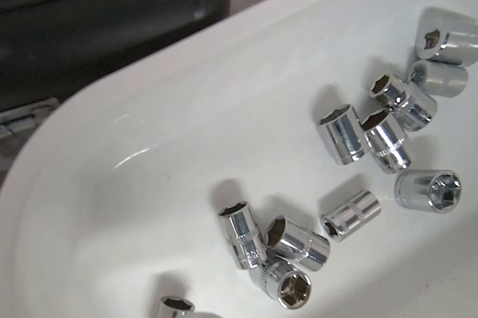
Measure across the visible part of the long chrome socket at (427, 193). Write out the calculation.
True span ≈ 1.8 cm
Endpoints: (427, 170), (427, 211)
Apparent span = 211 - 170 = 41 px
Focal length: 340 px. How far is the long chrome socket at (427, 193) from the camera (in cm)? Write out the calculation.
Depth = focal length × true span / apparent span = 340 × 1.8 / 41 = 14.9 cm
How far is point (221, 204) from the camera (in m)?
0.152
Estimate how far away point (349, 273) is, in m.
0.175
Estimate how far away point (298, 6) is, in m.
0.085
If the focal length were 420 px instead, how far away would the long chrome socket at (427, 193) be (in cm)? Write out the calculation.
Depth = focal length × true span / apparent span = 420 × 1.8 / 41 = 18.4 cm
